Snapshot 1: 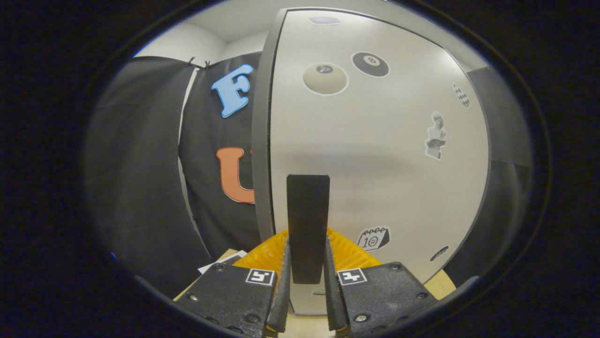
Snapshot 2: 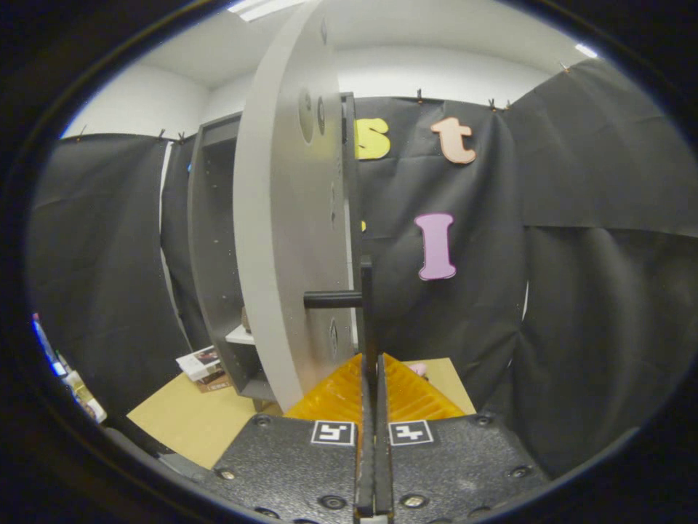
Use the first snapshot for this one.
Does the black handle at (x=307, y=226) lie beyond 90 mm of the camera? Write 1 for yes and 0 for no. 1
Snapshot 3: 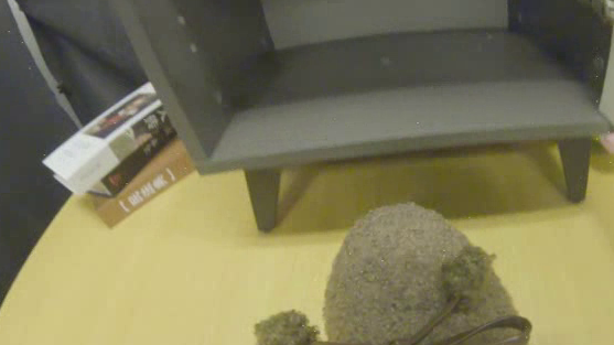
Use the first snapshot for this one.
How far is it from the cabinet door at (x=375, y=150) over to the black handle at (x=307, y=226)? The Euclidean distance from the cabinet door at (x=375, y=150) to the black handle at (x=307, y=226) measures 101 mm.
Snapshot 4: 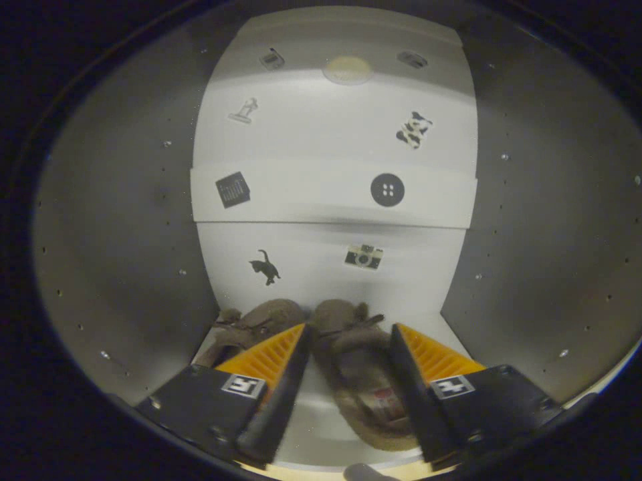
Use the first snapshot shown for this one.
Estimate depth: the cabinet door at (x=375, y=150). Measured from the camera, the cabinet door at (x=375, y=150) is 136 mm away.
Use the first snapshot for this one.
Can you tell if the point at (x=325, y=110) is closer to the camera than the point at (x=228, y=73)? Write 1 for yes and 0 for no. 1
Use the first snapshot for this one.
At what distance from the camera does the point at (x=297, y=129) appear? The photo places the point at (x=297, y=129) at a depth of 141 mm.
